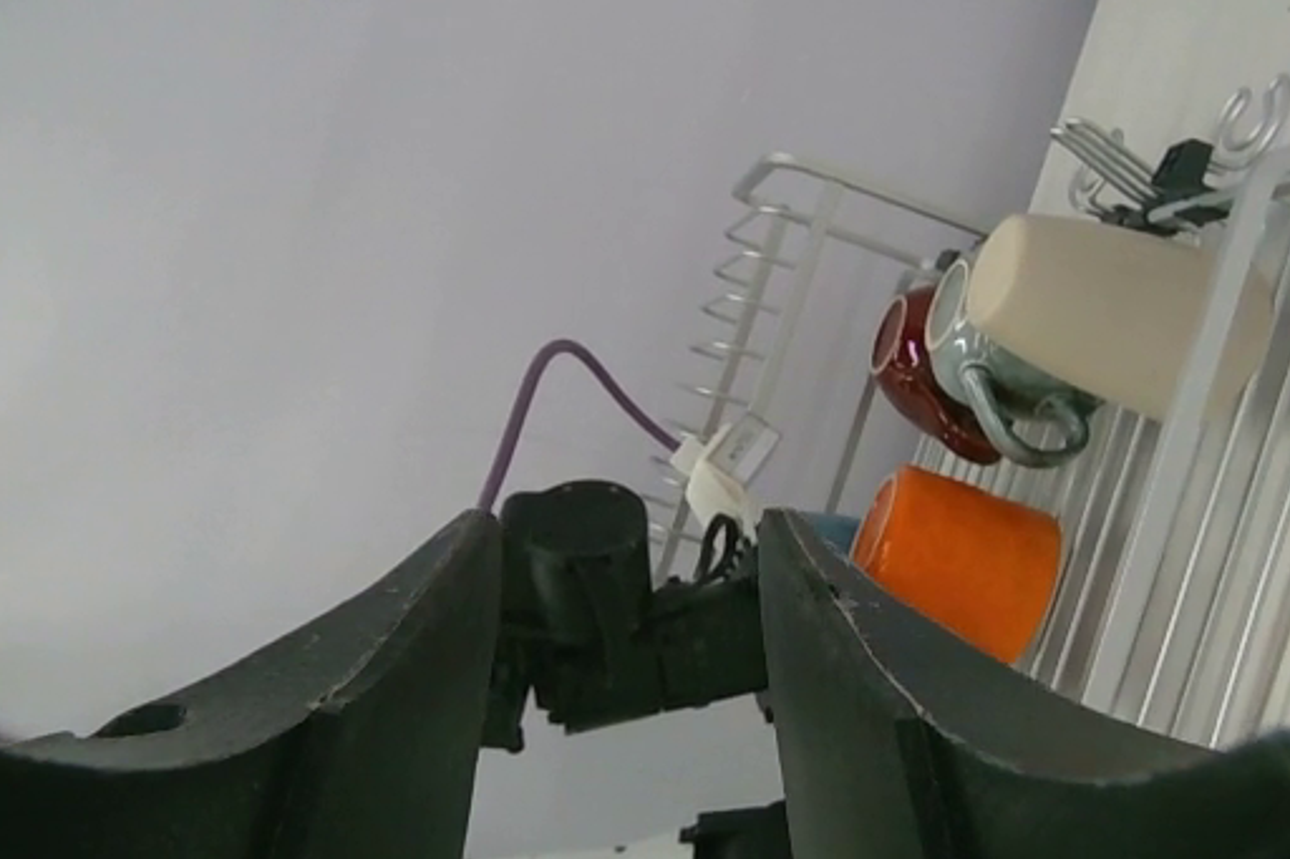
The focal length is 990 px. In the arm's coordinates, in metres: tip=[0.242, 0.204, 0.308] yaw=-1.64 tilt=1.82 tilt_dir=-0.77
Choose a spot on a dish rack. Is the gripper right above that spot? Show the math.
Dish rack: at (1225, 593)
Where the gripper would land: right of the picture
Gap right in the picture ≈ -0.005 m
Gap up in the picture ≈ 0.278 m
Picture right, in the arm's axes = (cos(yaw), sin(yaw)) = (cos(-1.64), sin(-1.64)) = (-0.069, -0.998)
Picture up, in the arm's axes = (-sin(yaw), cos(yaw)) = (0.998, -0.069)
Move = gap right × picture right + gap up × picture up = -0.005 × (-0.069, -0.998) + 0.278 × (0.998, -0.069) = (0.278, -0.014) m
New position = tip + move = (0.242, 0.204) + (0.278, -0.014) = (0.520, 0.190) m
Distance to move = √(0.278² + (-0.014)²) = 0.278 m
Lined up (within 0.02 m)? 0.278 ≥ 0.02, so no
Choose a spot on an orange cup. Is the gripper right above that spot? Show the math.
Orange cup: at (968, 555)
Where the gripper would land: right of the picture
Gap right in the picture ≈ -0.038 m
Gap up in the picture ≈ 0.319 m
Picture right, in the arm's axes = (cos(yaw), sin(yaw)) = (cos(-1.64), sin(-1.64)) = (-0.069, -0.998)
Picture up, in the arm's axes = (-sin(yaw), cos(yaw)) = (0.998, -0.069)
Move = gap right × picture right + gap up × picture up = -0.038 × (-0.069, -0.998) + 0.319 × (0.998, -0.069) = (0.321, 0.016) m
New position = tip + move = (0.242, 0.204) + (0.321, 0.016) = (0.563, 0.220) m
Distance to move = √(0.321² + 0.016²) = 0.321 m
Lined up (within 0.02 m)? 0.321 ≥ 0.02, so no
